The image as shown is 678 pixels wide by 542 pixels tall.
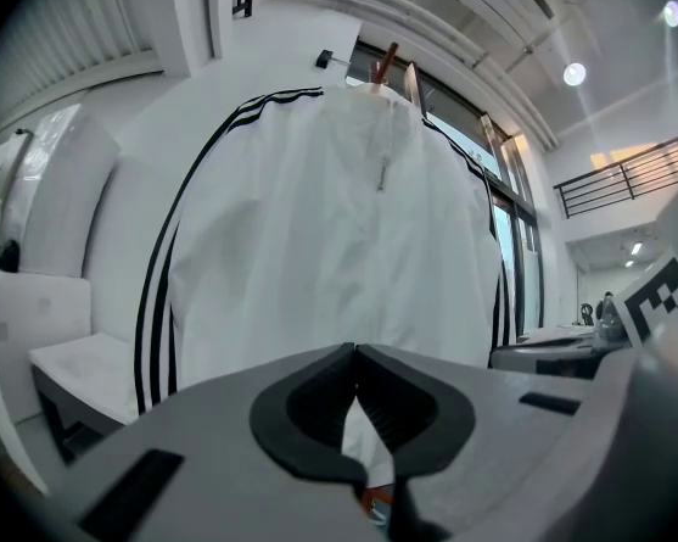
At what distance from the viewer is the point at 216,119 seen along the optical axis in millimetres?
697

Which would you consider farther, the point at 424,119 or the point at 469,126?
the point at 469,126

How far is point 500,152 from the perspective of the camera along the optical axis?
208.6cm

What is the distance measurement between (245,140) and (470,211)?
354 millimetres

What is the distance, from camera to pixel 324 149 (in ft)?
0.726

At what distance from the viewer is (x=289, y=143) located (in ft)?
0.692

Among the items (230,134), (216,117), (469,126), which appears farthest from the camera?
(469,126)

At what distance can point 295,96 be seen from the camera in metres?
0.223

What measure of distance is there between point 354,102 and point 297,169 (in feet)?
0.516

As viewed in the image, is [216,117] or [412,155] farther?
[216,117]

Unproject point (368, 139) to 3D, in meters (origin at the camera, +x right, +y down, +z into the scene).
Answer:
(0.040, -0.193, 0.229)

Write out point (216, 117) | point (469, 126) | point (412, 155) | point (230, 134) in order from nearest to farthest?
1. point (230, 134)
2. point (412, 155)
3. point (216, 117)
4. point (469, 126)

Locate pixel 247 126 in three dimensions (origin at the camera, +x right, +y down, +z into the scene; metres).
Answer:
(-0.133, -0.200, 0.202)

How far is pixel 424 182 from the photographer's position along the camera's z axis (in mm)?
235

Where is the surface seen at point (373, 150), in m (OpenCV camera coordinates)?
(0.047, -0.174, 0.231)

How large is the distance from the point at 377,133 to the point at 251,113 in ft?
0.634

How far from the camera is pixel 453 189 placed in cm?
24.0

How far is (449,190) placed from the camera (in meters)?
0.240

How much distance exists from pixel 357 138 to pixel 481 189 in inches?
9.73

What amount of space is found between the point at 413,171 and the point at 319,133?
14.8 centimetres

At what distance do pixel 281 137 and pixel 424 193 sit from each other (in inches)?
8.51

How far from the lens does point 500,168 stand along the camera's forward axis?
2.067 metres
